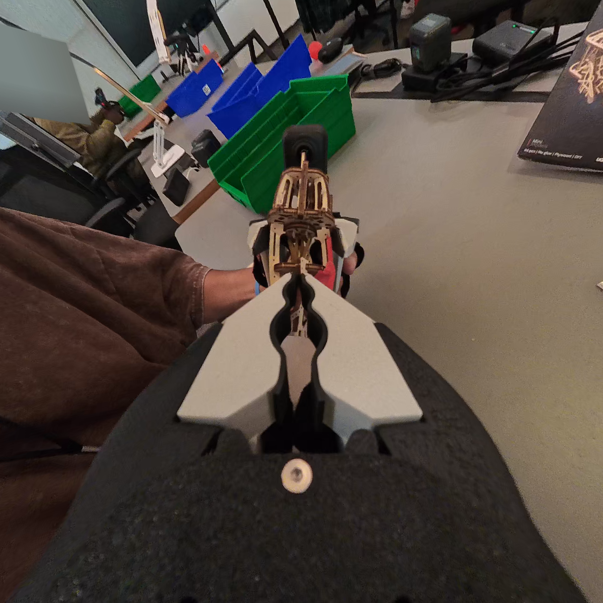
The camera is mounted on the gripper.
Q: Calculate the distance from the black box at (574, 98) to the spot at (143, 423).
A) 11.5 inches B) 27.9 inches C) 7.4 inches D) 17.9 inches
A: D
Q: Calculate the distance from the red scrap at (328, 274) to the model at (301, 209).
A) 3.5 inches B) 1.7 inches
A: B
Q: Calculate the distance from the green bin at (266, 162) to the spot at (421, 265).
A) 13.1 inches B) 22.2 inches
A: A
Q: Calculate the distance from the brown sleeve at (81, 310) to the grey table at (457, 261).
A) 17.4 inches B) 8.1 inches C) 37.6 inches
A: A
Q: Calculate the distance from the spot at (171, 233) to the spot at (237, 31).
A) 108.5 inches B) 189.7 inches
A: B
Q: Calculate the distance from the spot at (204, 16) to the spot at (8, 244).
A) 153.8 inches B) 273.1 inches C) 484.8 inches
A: A
